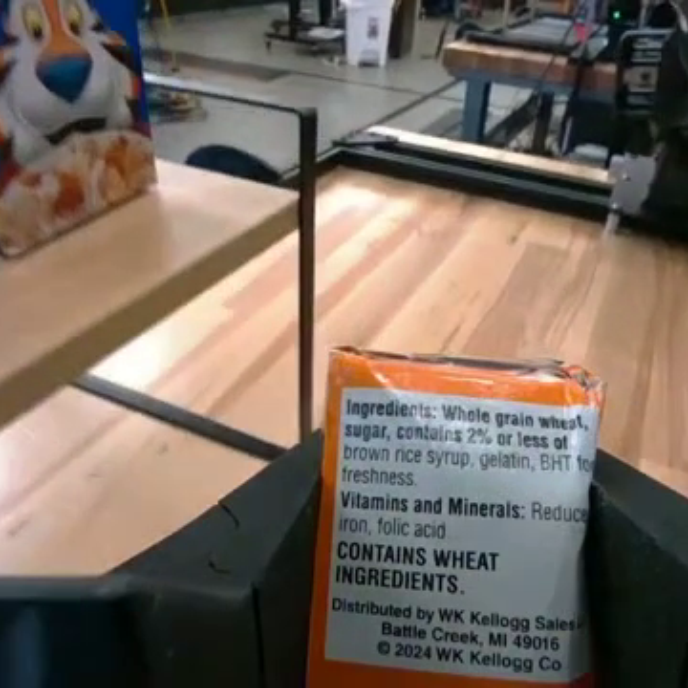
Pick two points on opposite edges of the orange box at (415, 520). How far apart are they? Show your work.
Physical size ~ 3.5 cm
Edge pixels: (320, 517), (585, 528)
Size in the image = sqrt((585 - 320)**2 + (528 - 517)**2) = 265 px
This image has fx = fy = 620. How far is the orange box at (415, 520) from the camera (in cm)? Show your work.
Distance = focal length * physical size / size in the image = 620 * 3.5 / 265 = 8.2 cm
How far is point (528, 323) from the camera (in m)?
0.459
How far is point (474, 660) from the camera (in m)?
0.078
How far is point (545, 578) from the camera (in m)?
0.079
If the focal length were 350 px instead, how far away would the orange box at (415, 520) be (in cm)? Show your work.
Distance = focal length * physical size / size in the image = 350 * 3.5 / 265 = 4.6 cm
